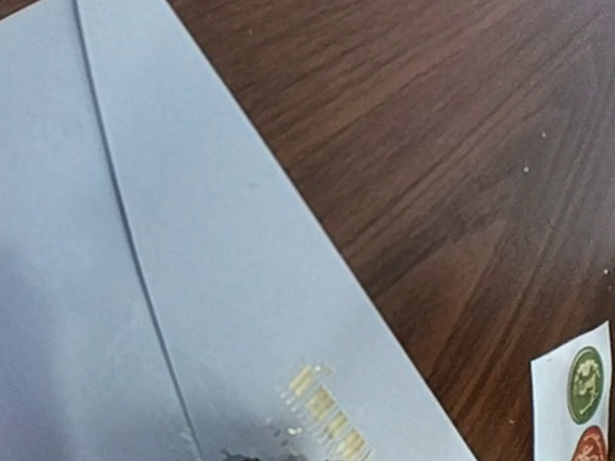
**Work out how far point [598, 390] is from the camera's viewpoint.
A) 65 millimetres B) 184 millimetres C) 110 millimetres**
B) 184 millimetres

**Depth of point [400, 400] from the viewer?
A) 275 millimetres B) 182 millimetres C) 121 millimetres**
C) 121 millimetres

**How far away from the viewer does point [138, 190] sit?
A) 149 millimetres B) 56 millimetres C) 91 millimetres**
C) 91 millimetres

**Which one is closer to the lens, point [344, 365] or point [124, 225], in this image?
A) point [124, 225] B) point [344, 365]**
A) point [124, 225]

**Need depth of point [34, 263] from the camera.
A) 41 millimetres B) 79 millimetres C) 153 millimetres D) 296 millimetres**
B) 79 millimetres

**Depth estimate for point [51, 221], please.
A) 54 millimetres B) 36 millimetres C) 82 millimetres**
C) 82 millimetres

